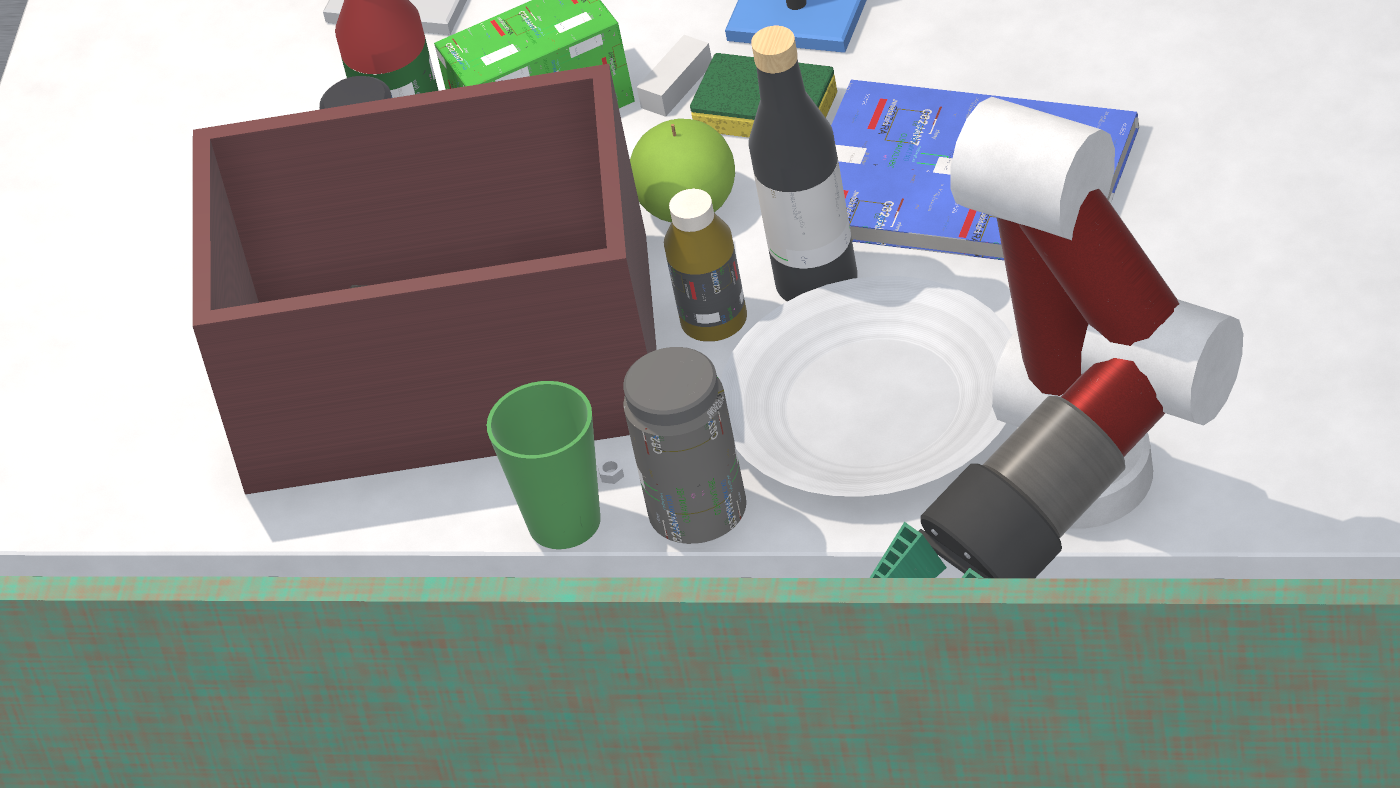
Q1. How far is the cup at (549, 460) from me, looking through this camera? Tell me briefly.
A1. About 3.32 metres.

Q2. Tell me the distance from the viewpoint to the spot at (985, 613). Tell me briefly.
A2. Close to 2.97 metres.

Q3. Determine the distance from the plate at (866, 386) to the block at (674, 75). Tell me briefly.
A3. Estimated: 0.36 metres.

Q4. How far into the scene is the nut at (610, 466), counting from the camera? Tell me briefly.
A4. Roughly 3.44 metres from the viewpoint.

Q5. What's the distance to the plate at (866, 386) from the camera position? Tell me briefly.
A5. Roughly 3.46 metres from the viewpoint.

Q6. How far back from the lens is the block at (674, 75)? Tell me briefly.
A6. Estimated at 3.69 metres.

